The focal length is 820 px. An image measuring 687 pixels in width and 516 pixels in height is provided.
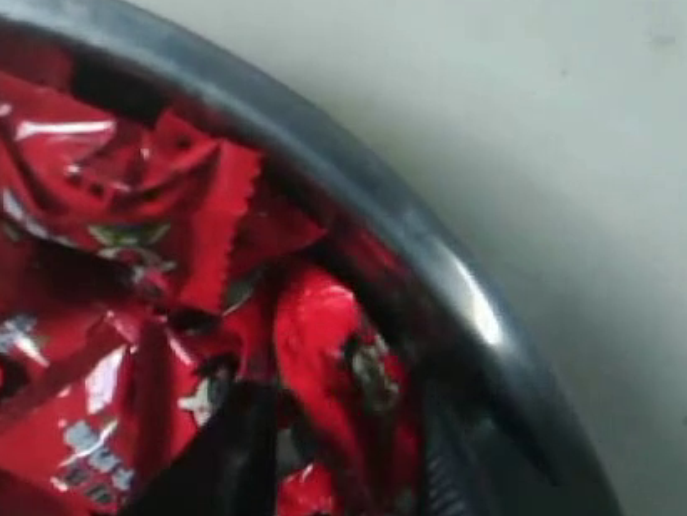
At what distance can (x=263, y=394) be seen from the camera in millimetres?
110

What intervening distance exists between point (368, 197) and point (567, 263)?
53 mm

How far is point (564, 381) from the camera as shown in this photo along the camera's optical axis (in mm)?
150

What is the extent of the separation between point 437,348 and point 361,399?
0.63 inches

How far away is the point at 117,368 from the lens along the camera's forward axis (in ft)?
0.422

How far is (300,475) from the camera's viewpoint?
135 millimetres

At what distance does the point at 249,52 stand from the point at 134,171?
0.137ft

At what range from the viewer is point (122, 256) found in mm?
117

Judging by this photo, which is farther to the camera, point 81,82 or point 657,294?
point 657,294

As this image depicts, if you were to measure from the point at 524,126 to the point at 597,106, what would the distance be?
0.013 meters

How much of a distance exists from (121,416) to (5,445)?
0.061 feet

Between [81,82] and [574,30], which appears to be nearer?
[81,82]

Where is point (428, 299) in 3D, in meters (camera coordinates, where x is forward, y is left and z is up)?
(0.113, -0.012, -0.006)

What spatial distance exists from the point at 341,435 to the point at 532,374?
0.107ft

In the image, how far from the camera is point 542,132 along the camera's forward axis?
0.146m

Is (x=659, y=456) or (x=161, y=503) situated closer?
(x=161, y=503)

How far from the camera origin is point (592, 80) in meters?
0.145

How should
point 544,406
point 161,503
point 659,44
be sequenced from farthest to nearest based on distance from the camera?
1. point 659,44
2. point 544,406
3. point 161,503

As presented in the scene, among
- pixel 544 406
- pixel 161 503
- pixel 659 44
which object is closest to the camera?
pixel 161 503

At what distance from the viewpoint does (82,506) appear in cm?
13.4

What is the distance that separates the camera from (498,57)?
14.5 centimetres

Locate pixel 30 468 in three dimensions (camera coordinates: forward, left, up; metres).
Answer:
(0.131, 0.049, -0.033)

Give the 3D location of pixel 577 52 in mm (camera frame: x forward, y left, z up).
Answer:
(145, -42, 37)
